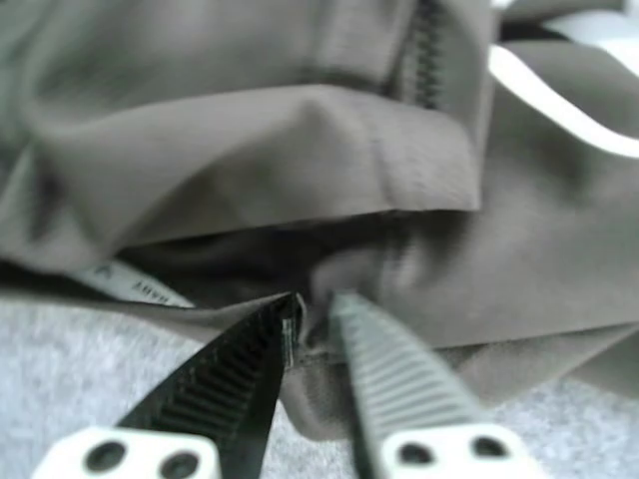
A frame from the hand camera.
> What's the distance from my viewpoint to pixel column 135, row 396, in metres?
Maybe 0.15 metres.
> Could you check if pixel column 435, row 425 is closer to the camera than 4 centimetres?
no
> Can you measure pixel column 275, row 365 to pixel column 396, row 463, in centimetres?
5 centimetres or so.
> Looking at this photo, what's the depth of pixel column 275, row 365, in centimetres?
Its depth is about 11 centimetres.
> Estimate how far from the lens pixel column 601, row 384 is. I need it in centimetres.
Estimated at 15 centimetres.
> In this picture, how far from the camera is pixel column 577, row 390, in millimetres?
About 150 millimetres from the camera.
